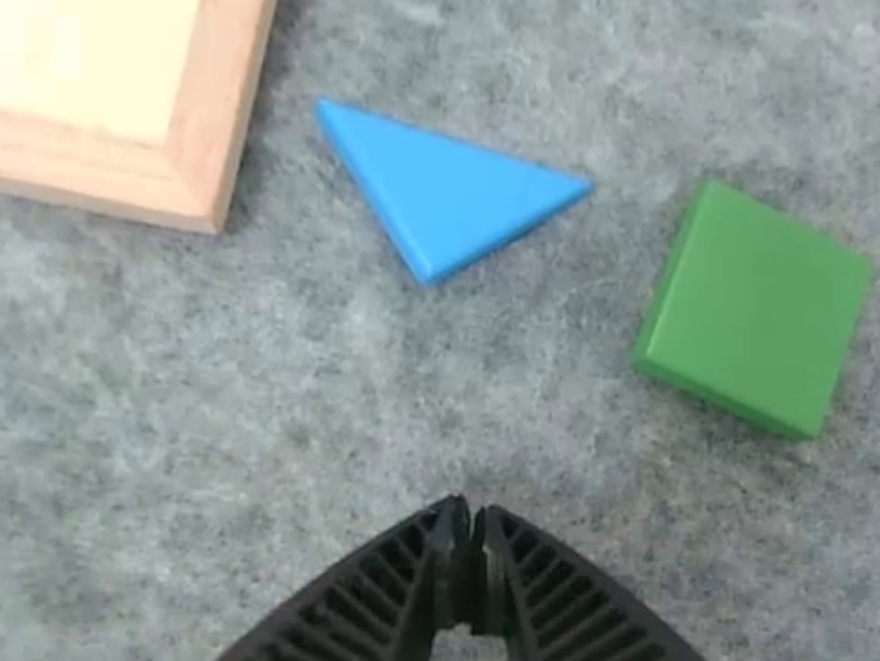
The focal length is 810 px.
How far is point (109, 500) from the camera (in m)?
0.128
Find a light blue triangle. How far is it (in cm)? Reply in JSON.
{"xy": [446, 196], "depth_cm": 13.6}
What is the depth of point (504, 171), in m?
0.138
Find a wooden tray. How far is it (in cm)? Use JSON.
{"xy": [227, 114], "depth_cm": 12.9}
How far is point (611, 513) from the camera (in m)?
0.143
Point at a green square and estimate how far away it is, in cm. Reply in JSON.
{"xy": [757, 303], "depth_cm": 14.3}
